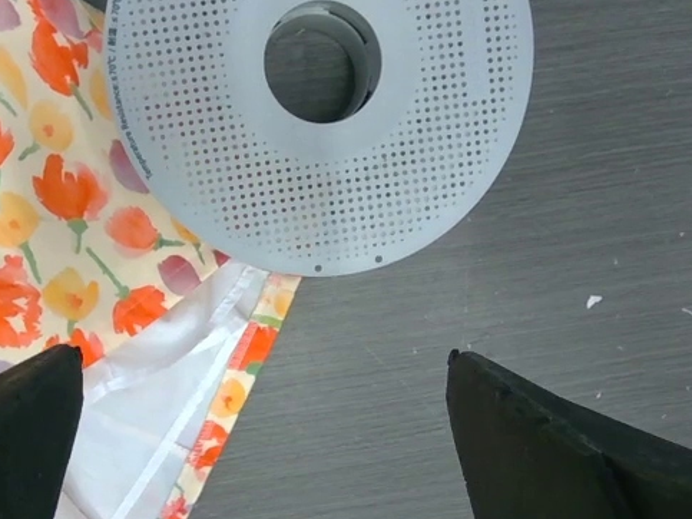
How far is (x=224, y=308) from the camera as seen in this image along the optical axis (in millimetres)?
333

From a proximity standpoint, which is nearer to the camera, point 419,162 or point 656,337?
point 419,162

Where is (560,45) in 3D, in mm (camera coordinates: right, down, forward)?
(122, -123, 378)

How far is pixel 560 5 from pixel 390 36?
0.137 meters

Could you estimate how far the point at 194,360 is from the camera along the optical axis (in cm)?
35.8

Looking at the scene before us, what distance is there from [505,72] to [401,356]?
174mm

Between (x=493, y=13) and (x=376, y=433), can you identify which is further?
(x=376, y=433)

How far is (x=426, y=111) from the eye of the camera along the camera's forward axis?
301mm

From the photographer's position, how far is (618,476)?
0.265 feet

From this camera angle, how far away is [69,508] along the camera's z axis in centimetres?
34.5

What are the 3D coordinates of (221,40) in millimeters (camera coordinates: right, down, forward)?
(-57, -99, 279)

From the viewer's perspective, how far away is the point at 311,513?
1.288ft

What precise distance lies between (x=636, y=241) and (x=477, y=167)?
0.508ft

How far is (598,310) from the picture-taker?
16.07 inches

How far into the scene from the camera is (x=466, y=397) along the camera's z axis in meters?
0.138

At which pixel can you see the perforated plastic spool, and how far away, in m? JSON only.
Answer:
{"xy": [413, 155], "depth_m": 0.303}

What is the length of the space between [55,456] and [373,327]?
0.270 metres
